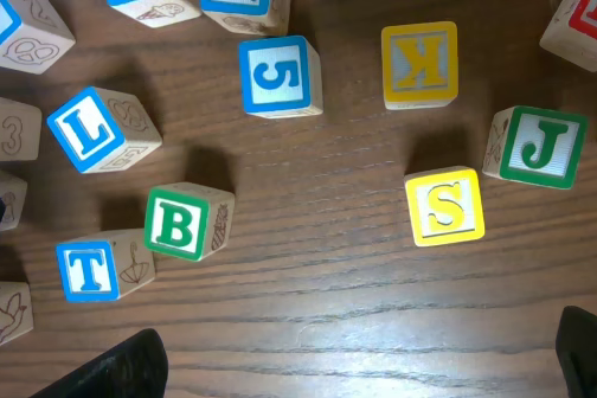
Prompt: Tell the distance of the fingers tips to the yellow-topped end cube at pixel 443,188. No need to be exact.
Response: 89 mm

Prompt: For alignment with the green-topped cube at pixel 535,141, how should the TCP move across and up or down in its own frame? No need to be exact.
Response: right 75 mm / up 33 mm

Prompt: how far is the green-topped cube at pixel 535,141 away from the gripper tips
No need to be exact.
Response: 114 mm

